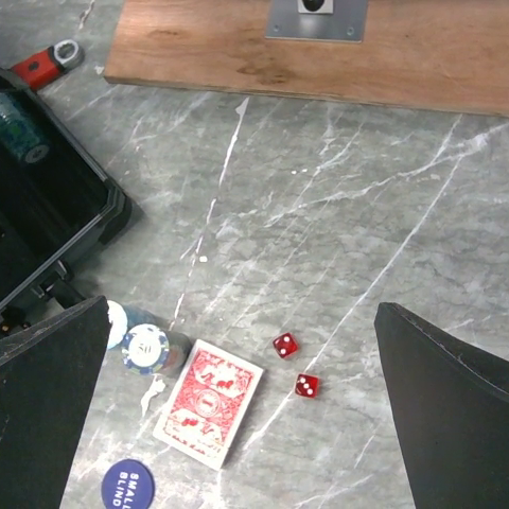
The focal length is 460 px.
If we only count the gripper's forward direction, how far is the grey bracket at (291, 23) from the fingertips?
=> Roughly 406 mm.
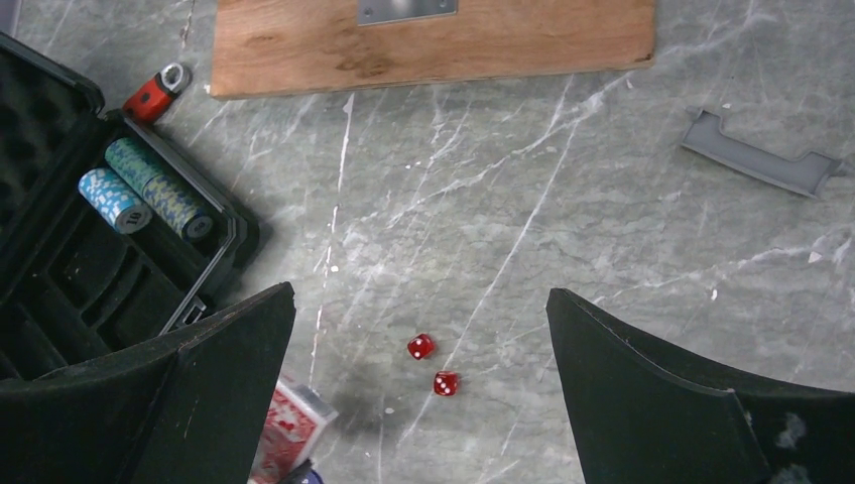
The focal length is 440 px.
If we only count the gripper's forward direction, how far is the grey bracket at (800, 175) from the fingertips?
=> Roughly 170 mm.
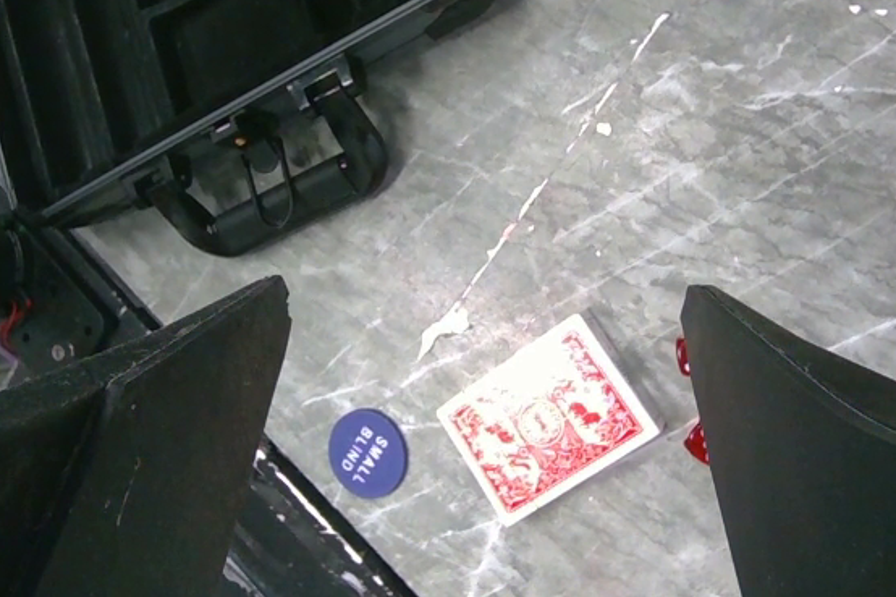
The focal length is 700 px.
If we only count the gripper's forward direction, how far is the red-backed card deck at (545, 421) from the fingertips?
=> Roughly 55 mm.
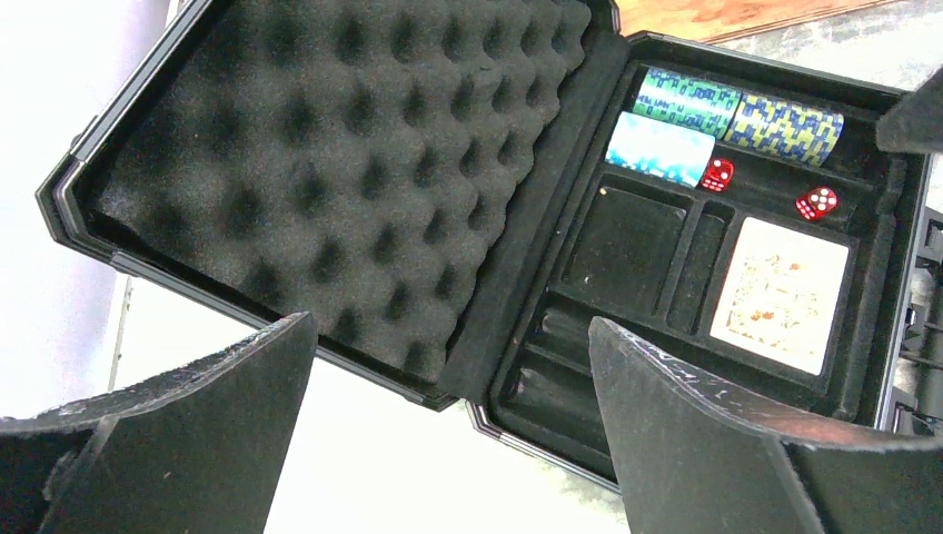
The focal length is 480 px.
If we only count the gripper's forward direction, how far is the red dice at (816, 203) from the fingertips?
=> Roughly 164 mm.
